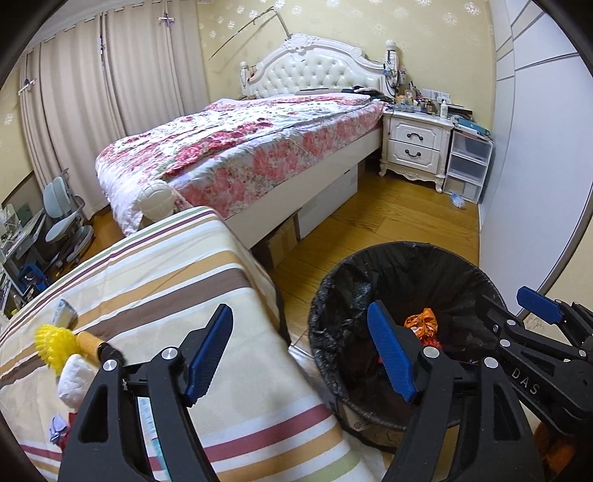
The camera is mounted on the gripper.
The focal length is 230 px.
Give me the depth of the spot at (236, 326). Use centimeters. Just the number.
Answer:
17.1
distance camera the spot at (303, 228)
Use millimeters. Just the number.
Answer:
1171
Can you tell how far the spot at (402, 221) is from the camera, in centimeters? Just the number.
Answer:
124.7
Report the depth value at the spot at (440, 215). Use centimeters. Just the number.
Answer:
125.9
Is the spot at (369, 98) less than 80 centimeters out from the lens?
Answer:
no
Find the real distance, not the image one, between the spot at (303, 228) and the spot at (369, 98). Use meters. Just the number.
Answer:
1.067
